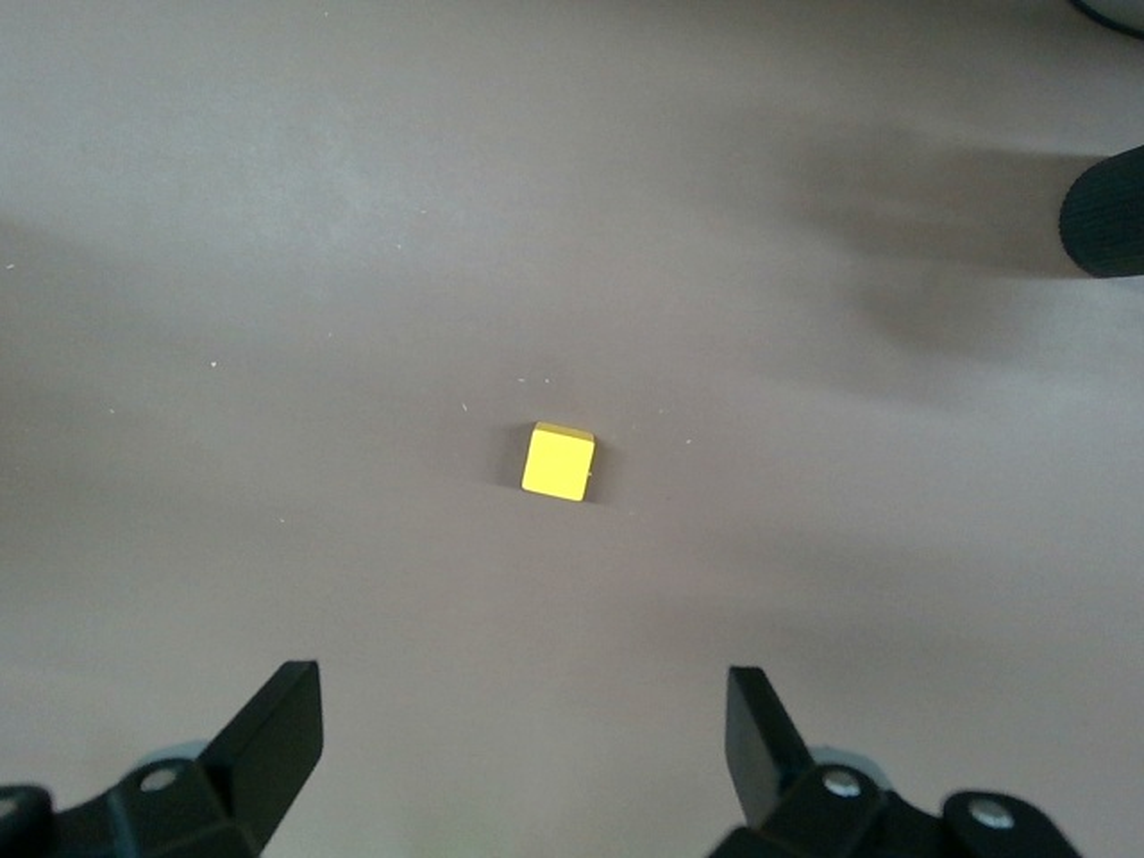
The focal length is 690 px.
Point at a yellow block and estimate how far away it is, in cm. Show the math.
Location: (558, 465)
Edges: (552, 496), (565, 428)
Apparent span = sqrt((565 - 552)^2 + (496 - 428)^2) = 69 px
Physical span: about 5.7 cm
Depth = focal length * physical span / apparent span = 690 * 5.7 / 69 = 57.0 cm
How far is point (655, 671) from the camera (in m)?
0.624
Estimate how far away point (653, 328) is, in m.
0.578
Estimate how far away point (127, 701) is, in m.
0.642
